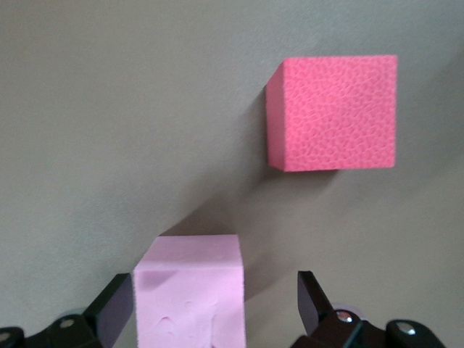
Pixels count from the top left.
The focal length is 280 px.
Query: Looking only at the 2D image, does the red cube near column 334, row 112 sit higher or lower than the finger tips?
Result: higher
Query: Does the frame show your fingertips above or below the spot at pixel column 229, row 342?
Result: above
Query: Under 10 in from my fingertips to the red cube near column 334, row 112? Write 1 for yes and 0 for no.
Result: 1
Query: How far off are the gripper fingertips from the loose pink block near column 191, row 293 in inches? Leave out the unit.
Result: 0.6
